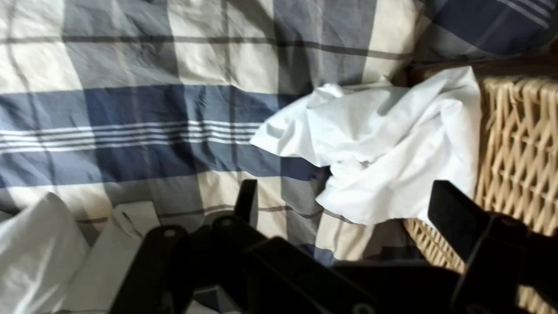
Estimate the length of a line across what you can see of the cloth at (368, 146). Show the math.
Real span ~ 20.2 cm
Edge pixels: (361, 90), (379, 223)
Apparent span = sqrt((379 - 361)**2 + (223 - 90)**2) = 134 px
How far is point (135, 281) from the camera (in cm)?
8.7
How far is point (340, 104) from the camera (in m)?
0.42
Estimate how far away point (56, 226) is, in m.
0.50
